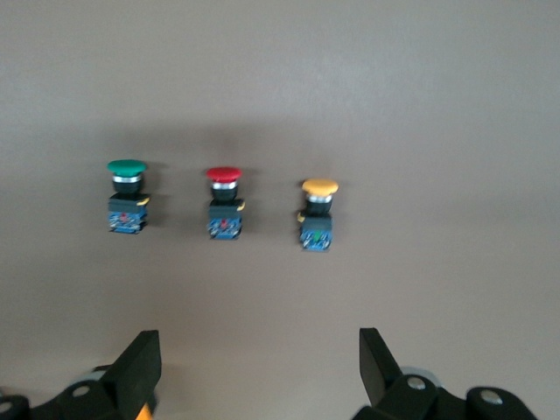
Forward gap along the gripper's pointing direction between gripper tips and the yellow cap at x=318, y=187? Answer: 8.7 inches.
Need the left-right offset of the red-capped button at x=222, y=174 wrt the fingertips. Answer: Left by 2.1 inches.
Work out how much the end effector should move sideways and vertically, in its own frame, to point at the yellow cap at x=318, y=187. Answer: Right by 2.1 inches and up by 2.4 inches.
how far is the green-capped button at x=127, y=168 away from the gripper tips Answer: 10.9 inches.
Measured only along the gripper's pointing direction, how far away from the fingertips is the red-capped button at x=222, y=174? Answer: 8.6 inches.
